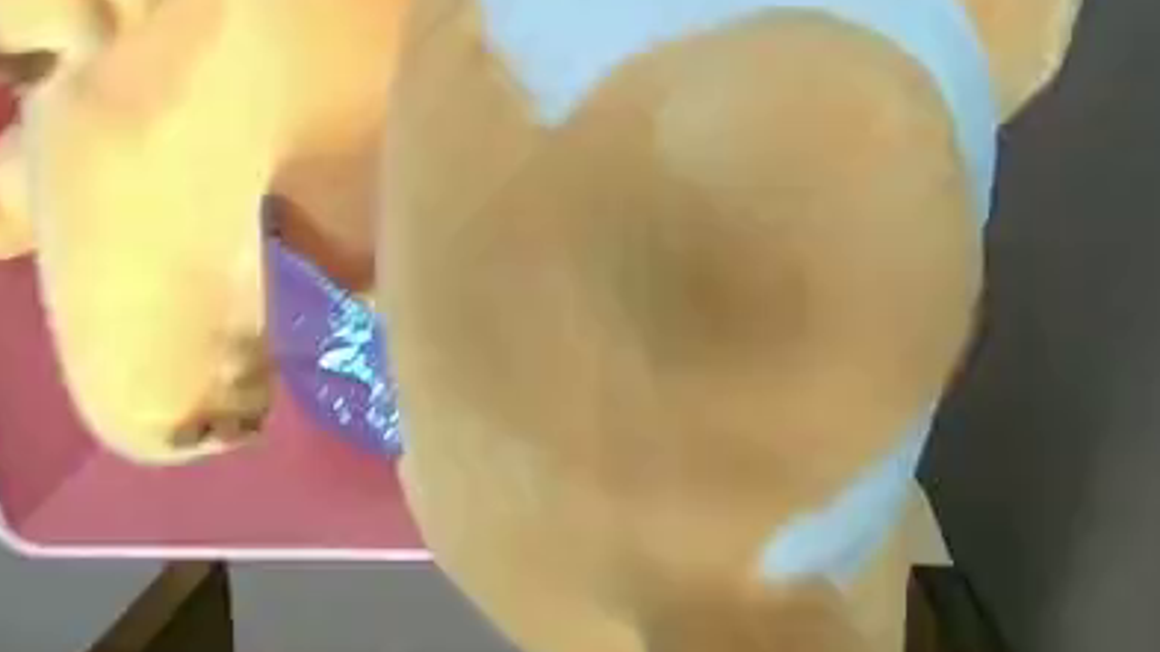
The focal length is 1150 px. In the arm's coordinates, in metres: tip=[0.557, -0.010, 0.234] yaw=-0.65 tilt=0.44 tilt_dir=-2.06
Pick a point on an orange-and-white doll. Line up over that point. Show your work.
Orange-and-white doll: at (692, 252)
Going straight down, the gripper lands at: (576, 465)
Offset right in the picture ≈ 0.017 m
Offset up in the picture ≈ 0.043 m
Picture right, in the arm's axes = (cos(yaw), sin(yaw)) = (cos(-0.65), sin(-0.65)) = (0.796, -0.605)
Picture up, in the arm's axes = (-sin(yaw), cos(yaw)) = (0.605, 0.796)
Move = offset right × picture right + offset up × picture up = 0.017 × (0.796, -0.605) + 0.043 × (0.605, 0.796) = (0.040, 0.024) m
Goal = tip + move = (0.557, -0.010) + (0.040, 0.024) = (0.597, 0.014) m
Distance to move = √(0.040² + 0.024²) = 0.047 m
Lined up to begin with (within 0.02 m)? 0.047 ≥ 0.02, so no
